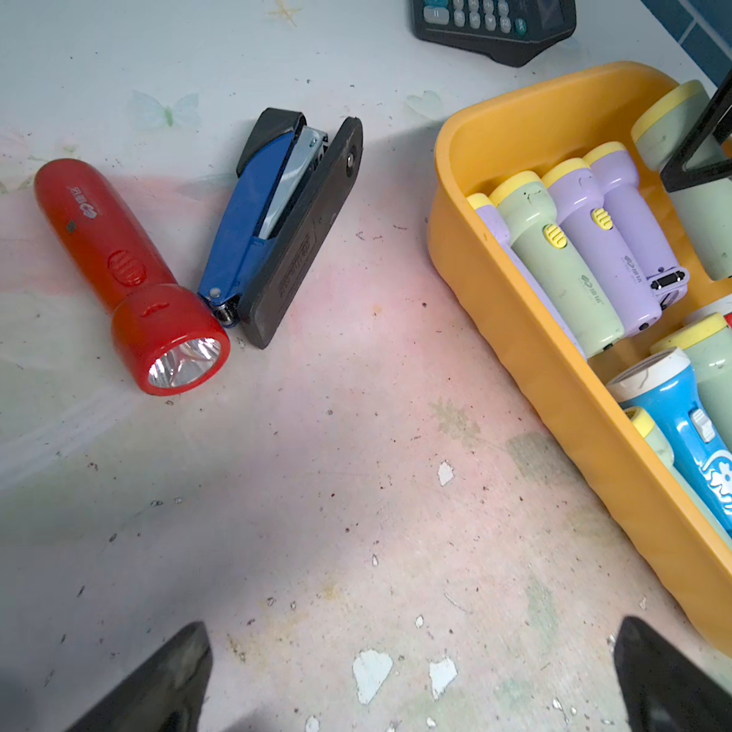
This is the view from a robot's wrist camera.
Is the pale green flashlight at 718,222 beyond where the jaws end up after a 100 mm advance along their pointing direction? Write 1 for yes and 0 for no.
1
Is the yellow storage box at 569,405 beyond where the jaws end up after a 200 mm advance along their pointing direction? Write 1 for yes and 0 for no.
0
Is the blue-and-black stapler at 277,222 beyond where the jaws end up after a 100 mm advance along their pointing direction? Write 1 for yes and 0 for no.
1
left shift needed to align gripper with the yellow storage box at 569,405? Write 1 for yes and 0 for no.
0
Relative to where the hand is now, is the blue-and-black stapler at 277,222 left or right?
Hmm, left.
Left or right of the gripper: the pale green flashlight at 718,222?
Going by the photo, right.
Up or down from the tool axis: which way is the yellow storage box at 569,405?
In gripper coordinates, the vertical direction toward the yellow storage box at 569,405 is down.
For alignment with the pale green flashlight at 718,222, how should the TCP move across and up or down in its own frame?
It's 207 mm to the right and 58 mm up in the gripper's frame.
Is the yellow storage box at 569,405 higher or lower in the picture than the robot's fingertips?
The yellow storage box at 569,405 is higher in the picture.
